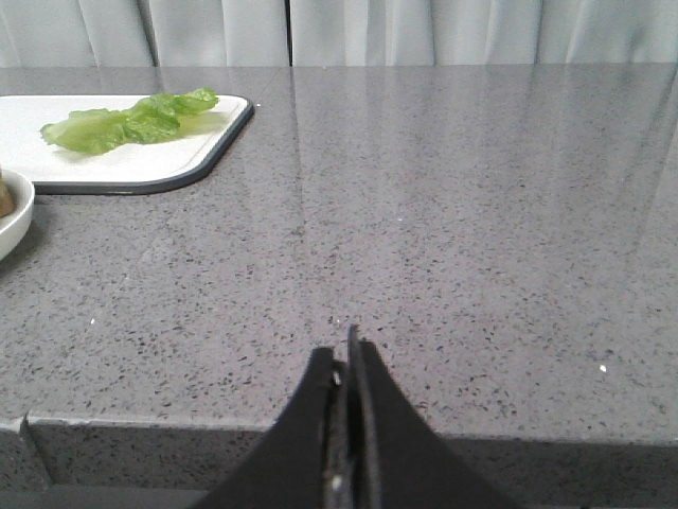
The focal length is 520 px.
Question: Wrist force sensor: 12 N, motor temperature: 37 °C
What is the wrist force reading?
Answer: The wrist force reading is 12 N.

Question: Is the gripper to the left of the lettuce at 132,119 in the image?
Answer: no

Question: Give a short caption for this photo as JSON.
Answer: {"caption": "A speckled grey countertop with a green leaf on a white board"}

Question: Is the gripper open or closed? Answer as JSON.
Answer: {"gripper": "closed"}

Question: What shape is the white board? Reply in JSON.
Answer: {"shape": "rectangle with rounded corners"}

